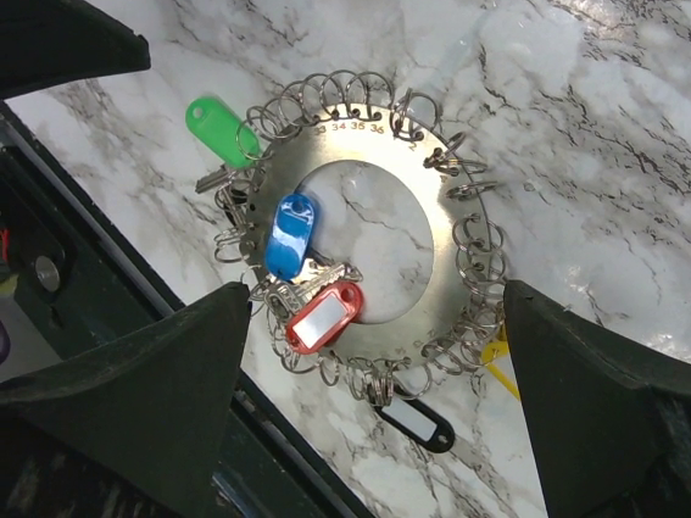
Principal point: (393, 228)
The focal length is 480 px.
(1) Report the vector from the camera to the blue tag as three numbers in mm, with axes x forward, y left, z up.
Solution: 253, 51, 7
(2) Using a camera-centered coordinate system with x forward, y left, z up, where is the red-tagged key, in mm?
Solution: 256, 30, -41
